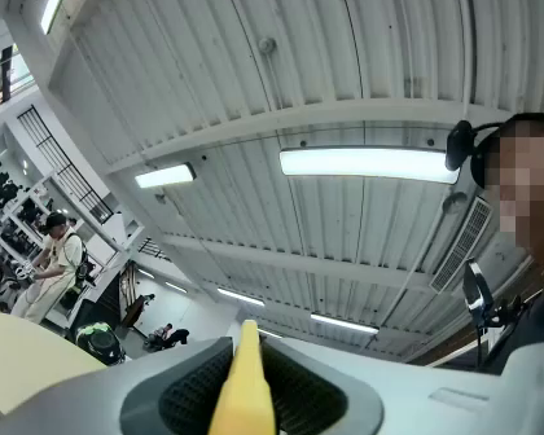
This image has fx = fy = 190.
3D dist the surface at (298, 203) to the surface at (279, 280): 195 cm
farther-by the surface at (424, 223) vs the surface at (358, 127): 29 cm
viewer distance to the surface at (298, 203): 214 cm
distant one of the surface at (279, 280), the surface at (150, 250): the surface at (150, 250)
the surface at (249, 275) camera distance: 391 cm
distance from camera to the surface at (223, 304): 578 cm
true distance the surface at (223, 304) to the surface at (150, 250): 370 cm
